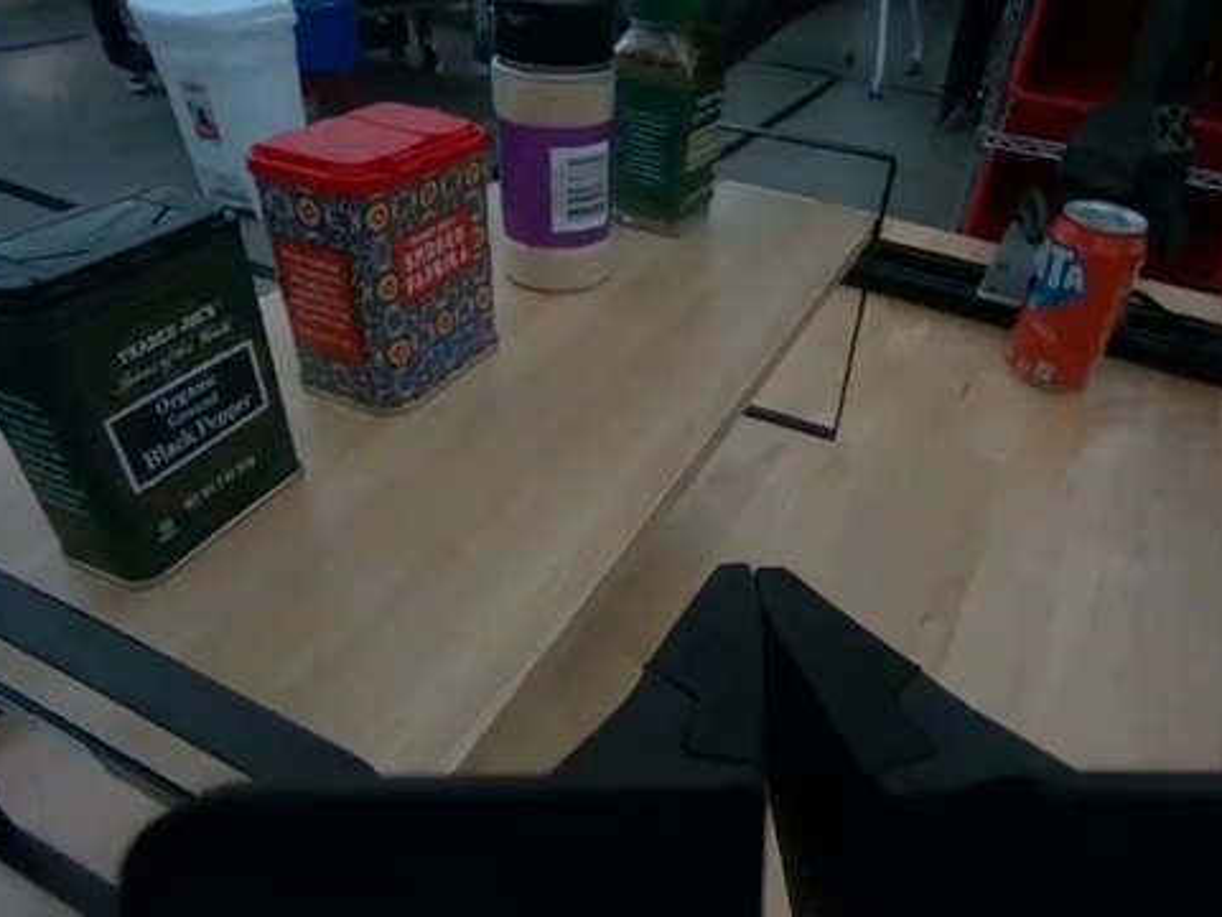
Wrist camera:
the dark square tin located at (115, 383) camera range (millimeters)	182
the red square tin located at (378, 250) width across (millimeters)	68
